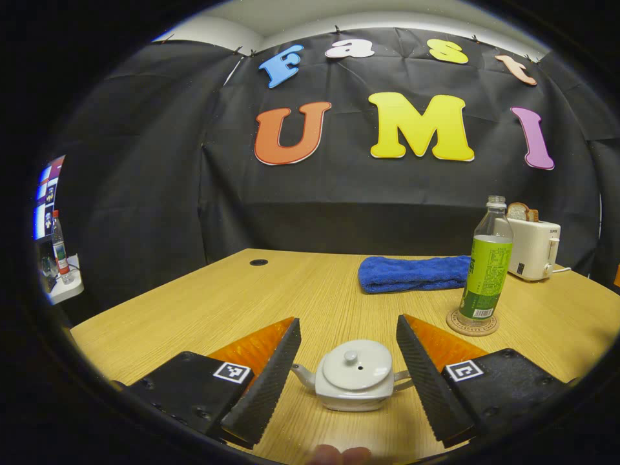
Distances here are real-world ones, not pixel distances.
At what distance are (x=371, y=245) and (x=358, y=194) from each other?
183 mm

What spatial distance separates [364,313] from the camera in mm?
297

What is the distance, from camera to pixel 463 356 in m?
0.06

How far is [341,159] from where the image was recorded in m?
0.62

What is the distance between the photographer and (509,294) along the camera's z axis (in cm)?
24.1

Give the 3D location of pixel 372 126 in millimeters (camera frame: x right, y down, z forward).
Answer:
(187, -397, 573)

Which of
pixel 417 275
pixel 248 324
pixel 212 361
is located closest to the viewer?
pixel 212 361

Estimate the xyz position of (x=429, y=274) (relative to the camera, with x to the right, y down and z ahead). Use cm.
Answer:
(23.4, 9.4, 35.0)

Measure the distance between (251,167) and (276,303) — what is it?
1.956 ft

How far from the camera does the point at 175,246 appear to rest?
71.2cm

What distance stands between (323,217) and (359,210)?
11.7cm

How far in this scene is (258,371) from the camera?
0.247 ft

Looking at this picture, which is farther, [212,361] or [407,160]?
[407,160]

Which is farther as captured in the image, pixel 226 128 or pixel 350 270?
pixel 226 128

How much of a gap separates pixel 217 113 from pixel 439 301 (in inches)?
44.16

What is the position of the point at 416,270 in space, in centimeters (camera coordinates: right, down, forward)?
(21.7, 8.9, 37.6)

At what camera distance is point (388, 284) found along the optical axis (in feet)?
1.20

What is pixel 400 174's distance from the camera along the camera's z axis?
55.4 centimetres

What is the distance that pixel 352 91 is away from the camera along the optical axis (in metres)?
0.59

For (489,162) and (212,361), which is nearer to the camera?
(212,361)

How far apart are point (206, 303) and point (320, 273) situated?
0.28 m

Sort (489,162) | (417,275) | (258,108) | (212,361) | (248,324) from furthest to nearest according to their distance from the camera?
(258,108), (489,162), (417,275), (248,324), (212,361)

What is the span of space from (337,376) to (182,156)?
942mm
